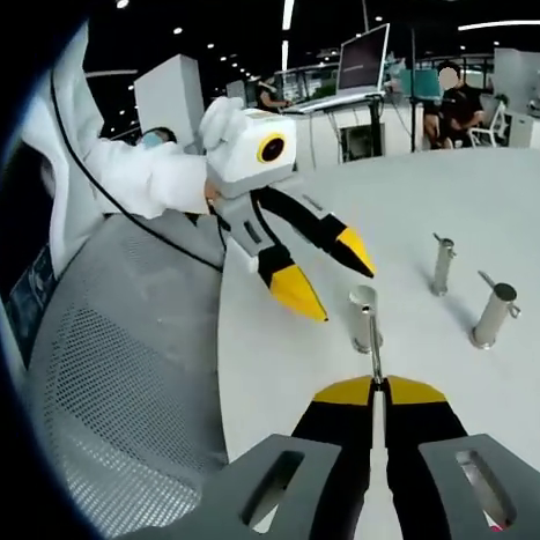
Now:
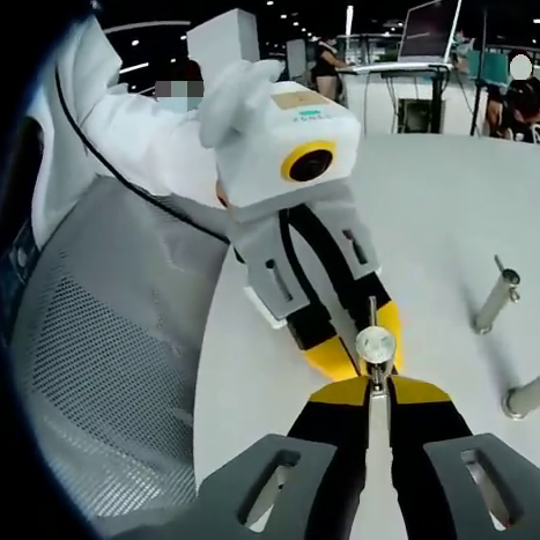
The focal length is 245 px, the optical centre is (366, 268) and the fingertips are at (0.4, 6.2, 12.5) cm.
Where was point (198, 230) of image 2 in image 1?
[197, 261]
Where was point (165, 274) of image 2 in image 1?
[175, 302]
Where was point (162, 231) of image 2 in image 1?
[166, 262]
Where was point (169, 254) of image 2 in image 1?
[175, 282]
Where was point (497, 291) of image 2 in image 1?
[442, 259]
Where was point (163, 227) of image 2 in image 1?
[167, 258]
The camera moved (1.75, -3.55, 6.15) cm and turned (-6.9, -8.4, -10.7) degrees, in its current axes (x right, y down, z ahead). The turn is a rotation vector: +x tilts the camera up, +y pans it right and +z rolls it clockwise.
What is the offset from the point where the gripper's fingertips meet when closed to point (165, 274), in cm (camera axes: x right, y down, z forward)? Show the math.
Match in image 1: (175, 302)
Lens distortion: too large to triangulate
Depth by eye ≈ 19.5 cm
Right of the camera ≈ -21.2 cm
Down from the camera ≈ 0.6 cm
From the fingertips = (right, down, depth) - fingertips = (-21.2, 0.6, 19.5) - (0.4, 6.2, 12.5) = (-21.6, -5.6, 7.0) cm
If I closed now, would that point be between the fingertips? no
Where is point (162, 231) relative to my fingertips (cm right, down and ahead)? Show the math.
Match in image 1: (166, 262)
Lens distortion: too large to triangulate
Depth by eye ≈ 19.4 cm
Right of the camera ≈ -22.0 cm
Down from the camera ≈ -4.0 cm
From the fingertips = (right, down, depth) - fingertips = (-22.0, -4.0, 19.4) - (0.4, 6.2, 12.5) = (-22.4, -10.2, 6.9) cm
If I closed now, would that point be between the fingertips? no
